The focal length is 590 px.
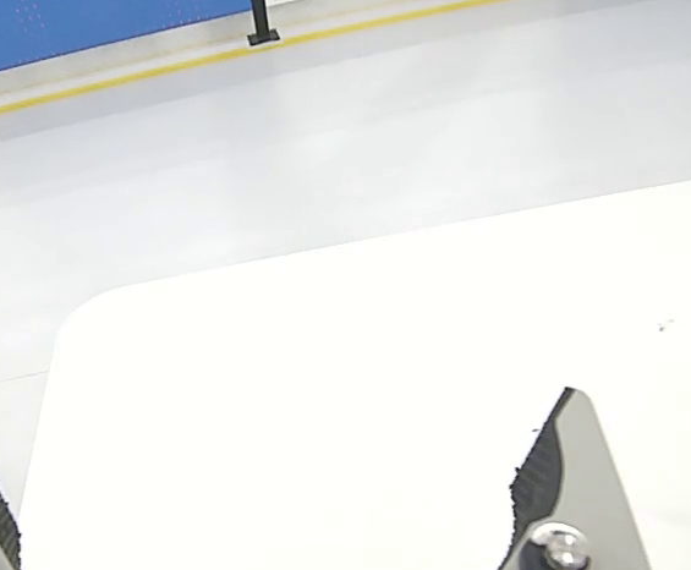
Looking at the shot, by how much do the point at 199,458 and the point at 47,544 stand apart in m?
0.094

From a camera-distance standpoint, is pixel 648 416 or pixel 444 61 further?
pixel 444 61

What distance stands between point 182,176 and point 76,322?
165.1 cm

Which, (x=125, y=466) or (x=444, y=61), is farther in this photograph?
(x=444, y=61)

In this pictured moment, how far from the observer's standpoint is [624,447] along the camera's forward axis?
1.026 ft

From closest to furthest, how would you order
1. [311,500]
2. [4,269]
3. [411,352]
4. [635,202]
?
1. [311,500]
2. [411,352]
3. [635,202]
4. [4,269]

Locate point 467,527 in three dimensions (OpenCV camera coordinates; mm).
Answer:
(59, 116, 280)

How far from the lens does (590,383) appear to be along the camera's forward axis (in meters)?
0.345

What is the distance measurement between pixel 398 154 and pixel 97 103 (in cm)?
136.7

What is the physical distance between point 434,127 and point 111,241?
3.649 feet

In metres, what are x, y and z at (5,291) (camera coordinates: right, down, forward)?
(-0.981, 0.008, 1.576)

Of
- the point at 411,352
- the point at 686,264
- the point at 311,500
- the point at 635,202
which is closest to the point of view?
the point at 311,500

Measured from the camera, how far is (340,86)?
2375 mm

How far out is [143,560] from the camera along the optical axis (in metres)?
0.267

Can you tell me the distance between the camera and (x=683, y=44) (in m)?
2.406

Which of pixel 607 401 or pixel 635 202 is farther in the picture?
pixel 635 202

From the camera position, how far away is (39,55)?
8.531ft

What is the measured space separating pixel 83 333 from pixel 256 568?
0.719 ft

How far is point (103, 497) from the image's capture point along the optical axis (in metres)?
0.295

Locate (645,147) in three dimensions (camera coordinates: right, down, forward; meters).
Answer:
(0.863, -0.393, 1.904)

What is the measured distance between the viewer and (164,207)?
6.008 feet

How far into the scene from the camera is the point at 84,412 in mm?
340

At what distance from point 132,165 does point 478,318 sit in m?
1.906
